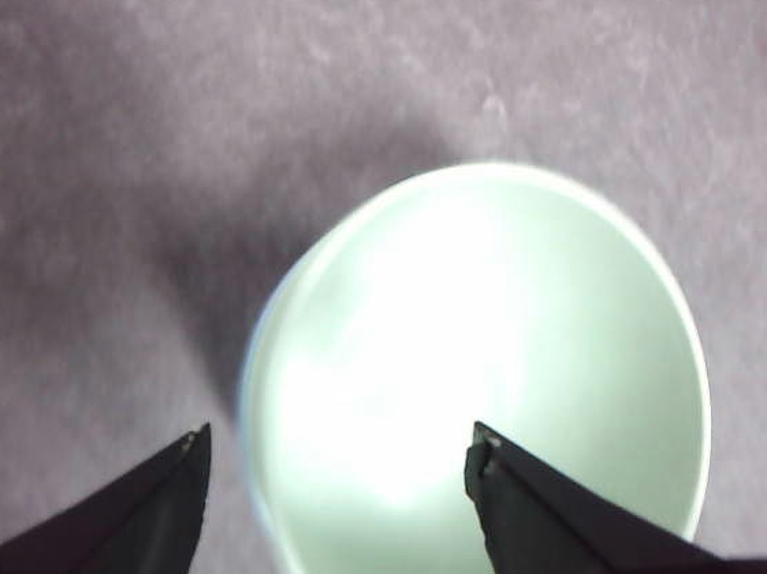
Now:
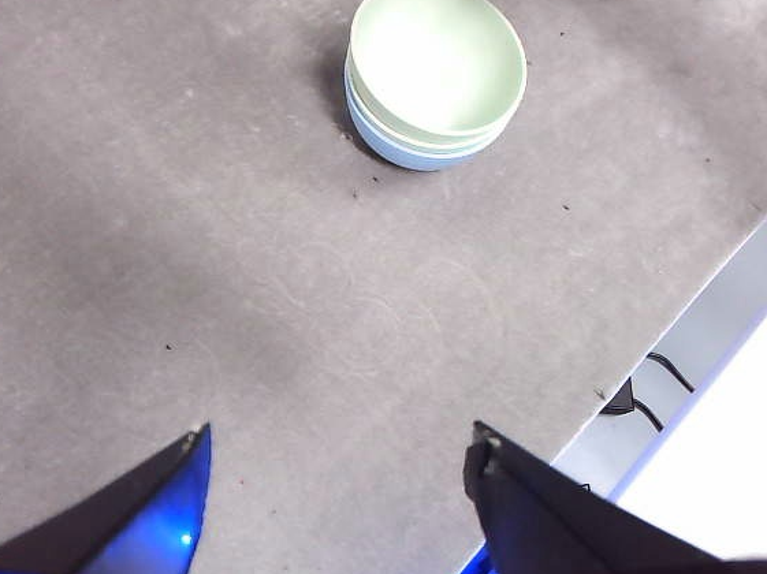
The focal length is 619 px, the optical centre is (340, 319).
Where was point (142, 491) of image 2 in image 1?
on the gripper
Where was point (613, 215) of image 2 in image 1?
out of view
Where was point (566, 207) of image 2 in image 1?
out of view
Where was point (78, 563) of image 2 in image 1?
on the gripper
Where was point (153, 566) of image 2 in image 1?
on the gripper
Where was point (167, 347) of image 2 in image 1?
hidden
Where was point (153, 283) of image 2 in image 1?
[56, 378]
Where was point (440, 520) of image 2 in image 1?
out of view
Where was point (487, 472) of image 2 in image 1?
on the gripper
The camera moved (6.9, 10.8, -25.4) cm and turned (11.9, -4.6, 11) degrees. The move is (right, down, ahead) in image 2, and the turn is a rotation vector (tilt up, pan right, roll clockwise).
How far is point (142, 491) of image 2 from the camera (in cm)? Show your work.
Match in image 1: it moves with the camera, so can't triangulate
Estimated depth: about 9.9 cm
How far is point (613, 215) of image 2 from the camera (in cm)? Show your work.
Match in image 1: out of view, so can't triangulate
Estimated depth: about 54.1 cm
